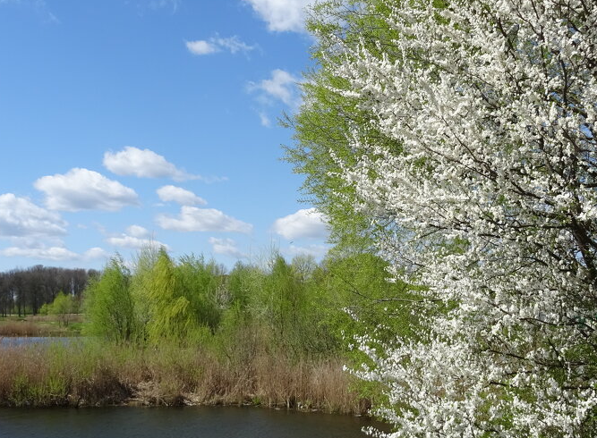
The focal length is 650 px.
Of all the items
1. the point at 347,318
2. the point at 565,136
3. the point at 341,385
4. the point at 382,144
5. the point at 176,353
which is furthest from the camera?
the point at 176,353

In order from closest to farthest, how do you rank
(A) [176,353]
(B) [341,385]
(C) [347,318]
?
(C) [347,318]
(B) [341,385]
(A) [176,353]

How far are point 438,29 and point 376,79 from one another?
2.18ft

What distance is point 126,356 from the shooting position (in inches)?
887

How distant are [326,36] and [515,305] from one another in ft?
27.5

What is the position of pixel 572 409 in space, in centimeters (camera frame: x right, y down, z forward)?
(185, 129, 431)

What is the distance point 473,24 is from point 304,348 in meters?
17.8

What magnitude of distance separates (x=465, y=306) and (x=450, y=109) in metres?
1.46

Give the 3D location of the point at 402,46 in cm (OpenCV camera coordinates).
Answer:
(94, -156, 586)

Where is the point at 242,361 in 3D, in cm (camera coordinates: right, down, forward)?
(-188, 480, 2177)

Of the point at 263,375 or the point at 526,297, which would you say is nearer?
the point at 526,297

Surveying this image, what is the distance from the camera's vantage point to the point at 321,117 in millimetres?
11800

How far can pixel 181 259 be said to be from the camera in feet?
101

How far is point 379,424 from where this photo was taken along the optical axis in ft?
53.7

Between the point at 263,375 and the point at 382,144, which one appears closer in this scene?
the point at 382,144

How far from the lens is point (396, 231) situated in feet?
26.6

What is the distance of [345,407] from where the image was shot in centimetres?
1808

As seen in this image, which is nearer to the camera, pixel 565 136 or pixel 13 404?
pixel 565 136

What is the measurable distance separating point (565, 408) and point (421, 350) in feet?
4.23

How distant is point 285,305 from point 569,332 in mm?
19391

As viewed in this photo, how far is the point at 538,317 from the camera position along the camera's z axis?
468 cm

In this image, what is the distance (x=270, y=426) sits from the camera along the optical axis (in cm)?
1653

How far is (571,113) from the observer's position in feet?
15.0
